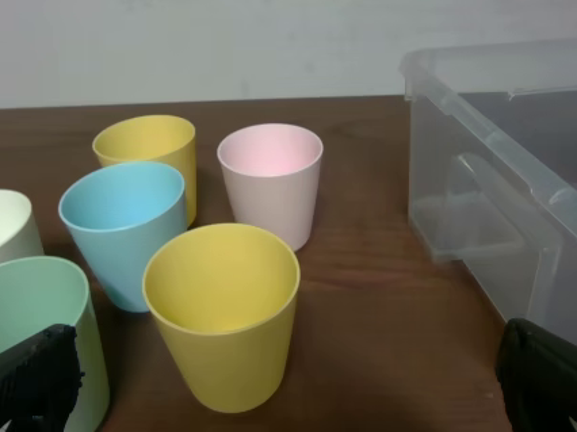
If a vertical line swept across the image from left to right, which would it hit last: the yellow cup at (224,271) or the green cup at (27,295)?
the yellow cup

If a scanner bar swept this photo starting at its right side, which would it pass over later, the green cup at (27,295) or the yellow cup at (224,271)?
the green cup

